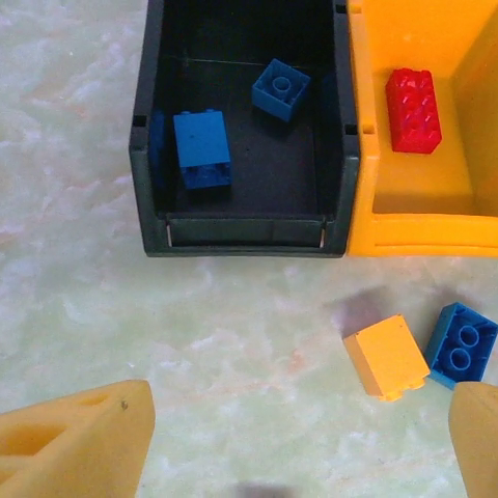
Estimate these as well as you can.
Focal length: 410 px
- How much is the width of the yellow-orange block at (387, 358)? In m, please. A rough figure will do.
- roughly 0.04m
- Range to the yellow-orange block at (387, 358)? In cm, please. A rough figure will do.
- 23cm or so.
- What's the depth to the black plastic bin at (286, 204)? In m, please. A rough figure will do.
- 0.29m or so.
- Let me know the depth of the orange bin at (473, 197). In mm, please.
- The orange bin at (473, 197) sits about 308mm away.
